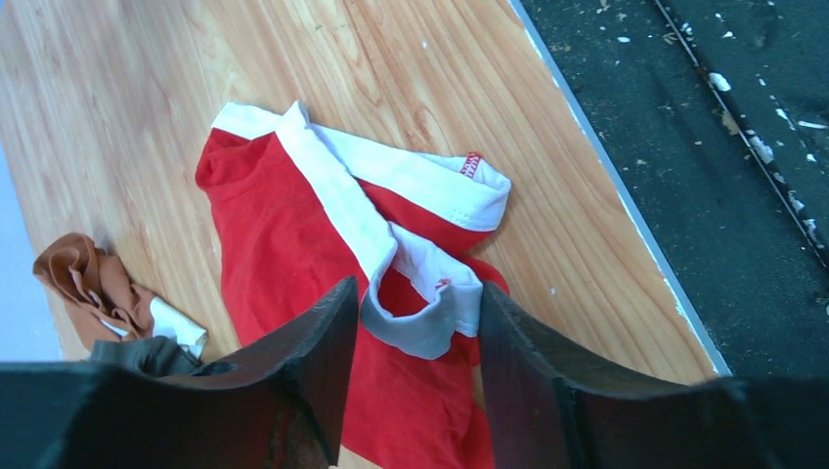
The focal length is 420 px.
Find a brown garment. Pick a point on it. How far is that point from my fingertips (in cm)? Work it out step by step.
Where the fingertips would meet: pixel (418, 288), depth ~ 14.9 cm
Brown garment: pixel (76, 269), depth ~ 38.4 cm
Ahead = object depth - fingertip depth = 38.4 - 14.9 = 23.5 cm
Right of the fingertips ~ -31.6 cm
Down from the fingertips ~ 1.1 cm
Distance = sqrt(ahead**2 + right**2 + down**2) = sqrt(23.5**2 + (-31.6)**2 + 1.1**2) = 39.4 cm
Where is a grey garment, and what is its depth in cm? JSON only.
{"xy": [153, 357], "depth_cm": 32.0}
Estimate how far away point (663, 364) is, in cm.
14.6
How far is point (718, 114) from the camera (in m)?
0.14
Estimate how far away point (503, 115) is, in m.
0.17
